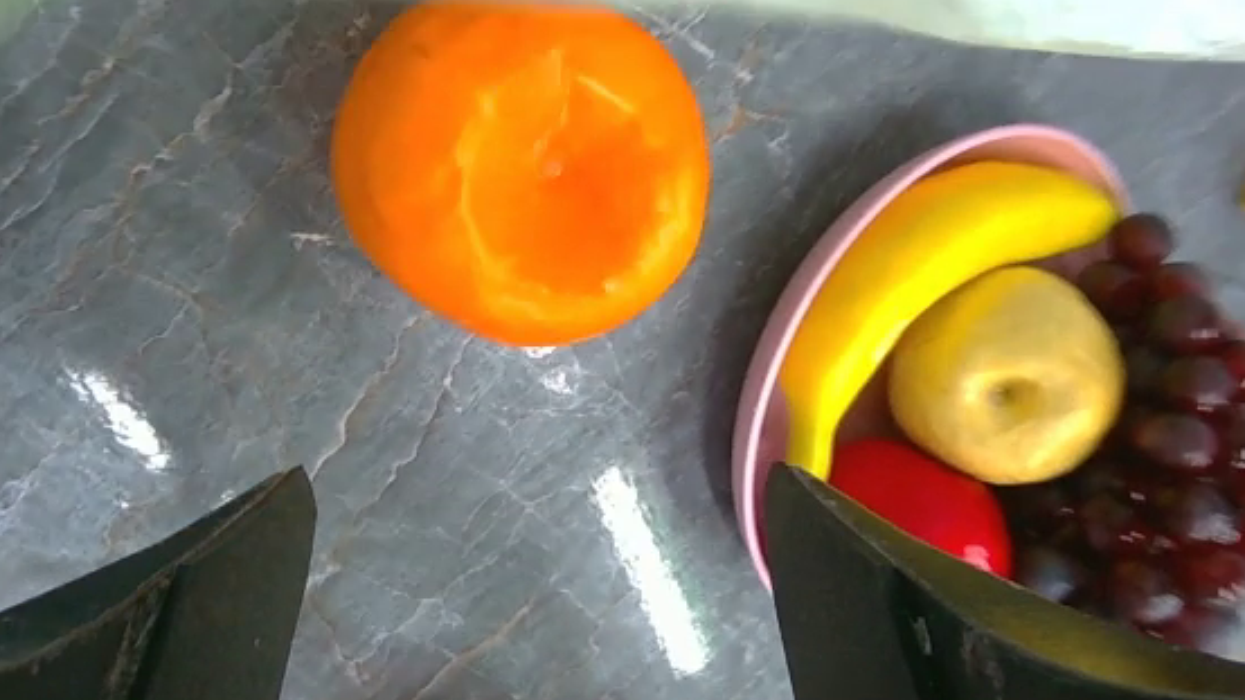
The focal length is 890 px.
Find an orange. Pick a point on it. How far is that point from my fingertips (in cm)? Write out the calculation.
Where the fingertips would meet: at (536, 487), depth ≈ 14.9 cm
Orange: at (523, 160), depth ≈ 18.1 cm
Ahead = object depth - fingertip depth = 18.1 - 14.9 = 3.2 cm
Right of the fingertips ≈ -0.3 cm
Down from the fingertips ≈ -6.3 cm
Total distance = sqrt(ahead^2 + right^2 + down^2) = sqrt(3.2^2 + (-0.3)^2 + (-6.3)^2) = 7.1 cm
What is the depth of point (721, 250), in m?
0.283
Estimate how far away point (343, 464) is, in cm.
24.7
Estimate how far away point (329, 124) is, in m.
0.212
